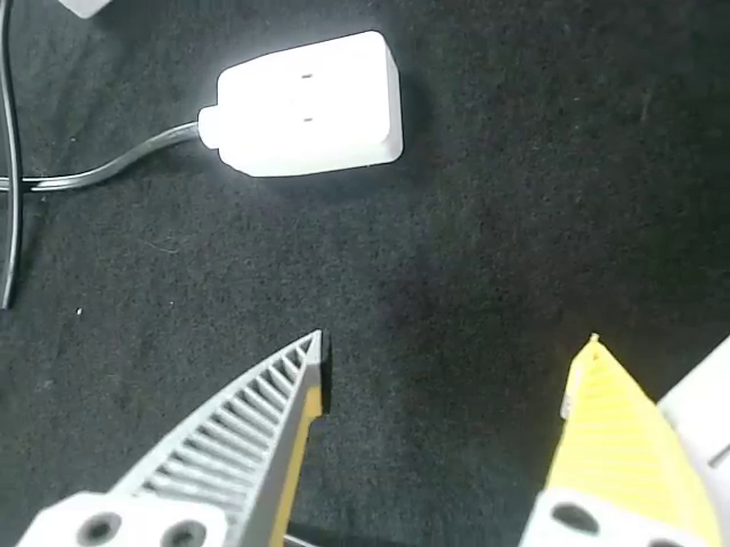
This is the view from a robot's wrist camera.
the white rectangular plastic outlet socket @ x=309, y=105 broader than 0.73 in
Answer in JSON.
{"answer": true}
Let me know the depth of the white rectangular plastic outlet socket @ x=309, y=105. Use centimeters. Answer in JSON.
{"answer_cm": 11.7}
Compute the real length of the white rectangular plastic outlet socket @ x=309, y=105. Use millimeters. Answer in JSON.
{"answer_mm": 51}
